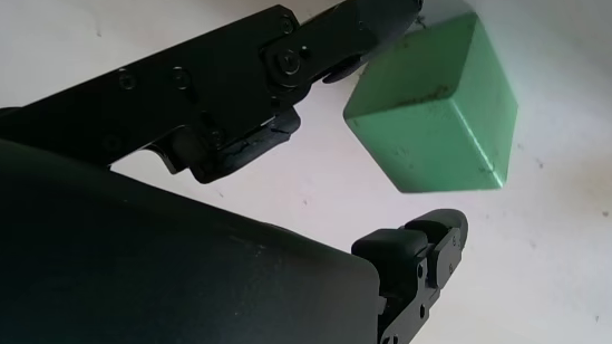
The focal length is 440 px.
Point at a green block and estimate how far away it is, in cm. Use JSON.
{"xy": [433, 105], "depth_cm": 14.8}
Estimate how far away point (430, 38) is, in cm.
17.3
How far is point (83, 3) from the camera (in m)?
0.25
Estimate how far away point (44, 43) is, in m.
0.30
